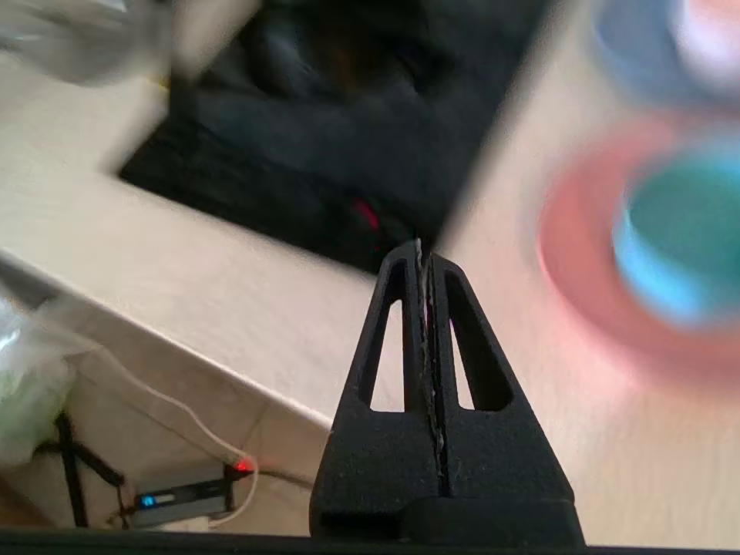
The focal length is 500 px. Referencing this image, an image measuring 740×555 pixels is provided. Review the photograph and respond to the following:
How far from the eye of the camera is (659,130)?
1.183 ft

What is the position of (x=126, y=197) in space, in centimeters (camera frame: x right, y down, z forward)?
(-21.0, -6.9, 43.0)

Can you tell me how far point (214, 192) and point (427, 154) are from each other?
178 mm

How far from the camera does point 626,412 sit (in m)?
0.295

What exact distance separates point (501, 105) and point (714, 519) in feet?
1.035

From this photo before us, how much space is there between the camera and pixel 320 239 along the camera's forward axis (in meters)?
0.378

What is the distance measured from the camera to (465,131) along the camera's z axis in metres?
0.402

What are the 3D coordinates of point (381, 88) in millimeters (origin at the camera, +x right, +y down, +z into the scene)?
(10, -165, 437)

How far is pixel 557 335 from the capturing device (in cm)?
32.1

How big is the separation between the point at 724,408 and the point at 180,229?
398 millimetres

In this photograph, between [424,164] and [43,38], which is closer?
[424,164]

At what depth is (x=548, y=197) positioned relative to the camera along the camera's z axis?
1.124 feet

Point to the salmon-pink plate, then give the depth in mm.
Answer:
(585, 307), 304 mm

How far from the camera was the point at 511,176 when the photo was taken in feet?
1.234

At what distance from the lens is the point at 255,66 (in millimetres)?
474

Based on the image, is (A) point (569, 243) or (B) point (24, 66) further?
(B) point (24, 66)

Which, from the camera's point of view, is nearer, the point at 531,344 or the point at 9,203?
the point at 531,344

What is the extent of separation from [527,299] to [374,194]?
0.462 feet
